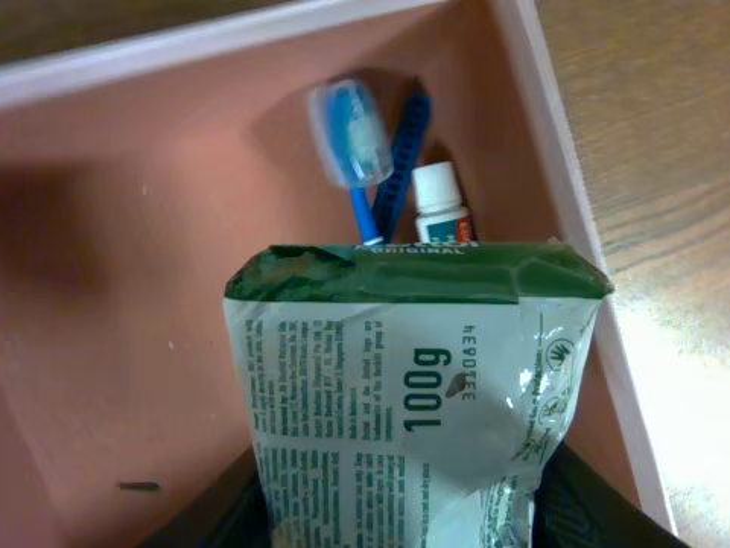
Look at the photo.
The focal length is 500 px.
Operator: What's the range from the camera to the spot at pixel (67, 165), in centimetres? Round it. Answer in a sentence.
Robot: From the viewpoint of this photo, the spot at pixel (67, 165) is 18 centimetres away.
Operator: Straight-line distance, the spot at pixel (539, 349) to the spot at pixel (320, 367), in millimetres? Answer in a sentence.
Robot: The direct distance between the spot at pixel (539, 349) and the spot at pixel (320, 367) works out to 29 millimetres.
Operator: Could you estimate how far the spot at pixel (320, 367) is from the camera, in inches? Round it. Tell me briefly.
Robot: The spot at pixel (320, 367) sits 3 inches from the camera.
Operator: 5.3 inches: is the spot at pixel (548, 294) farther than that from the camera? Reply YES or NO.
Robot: NO
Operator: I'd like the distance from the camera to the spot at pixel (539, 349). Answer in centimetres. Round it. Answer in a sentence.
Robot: The distance from the camera to the spot at pixel (539, 349) is 6 centimetres.
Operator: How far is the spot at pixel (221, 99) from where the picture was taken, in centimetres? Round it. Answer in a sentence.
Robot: The spot at pixel (221, 99) lies at roughly 17 centimetres from the camera.
